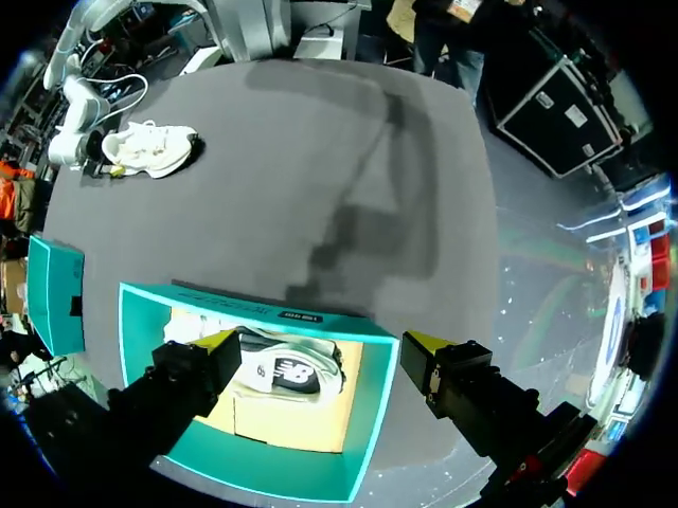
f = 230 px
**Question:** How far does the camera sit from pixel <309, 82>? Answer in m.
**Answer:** 0.417

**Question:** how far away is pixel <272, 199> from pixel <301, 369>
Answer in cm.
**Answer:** 28.2

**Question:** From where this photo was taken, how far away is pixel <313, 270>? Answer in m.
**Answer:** 0.362

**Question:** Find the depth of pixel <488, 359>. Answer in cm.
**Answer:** 6.2

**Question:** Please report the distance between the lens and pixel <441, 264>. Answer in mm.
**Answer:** 373

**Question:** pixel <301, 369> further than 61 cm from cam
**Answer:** No

